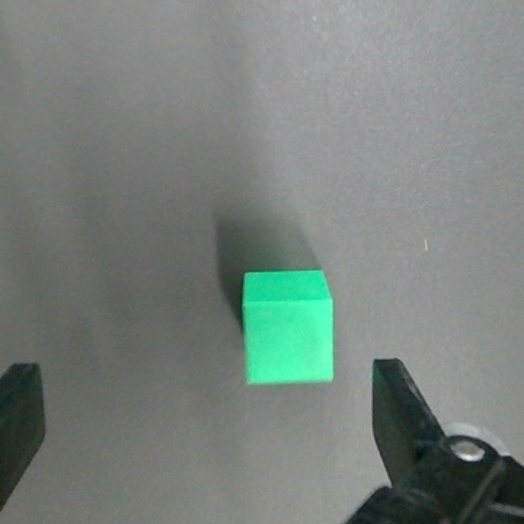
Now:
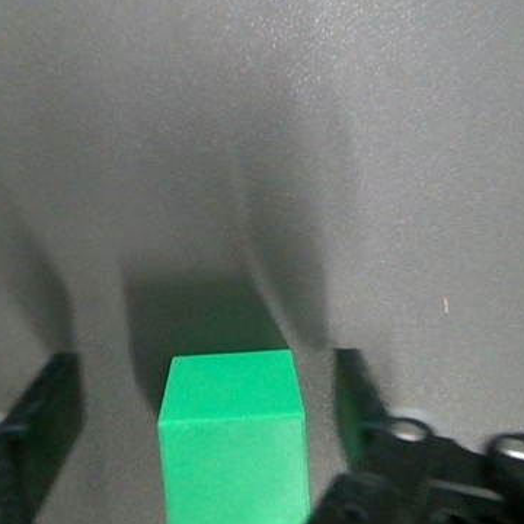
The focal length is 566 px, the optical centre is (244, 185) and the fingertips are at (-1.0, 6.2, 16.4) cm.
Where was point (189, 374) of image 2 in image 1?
[257, 280]
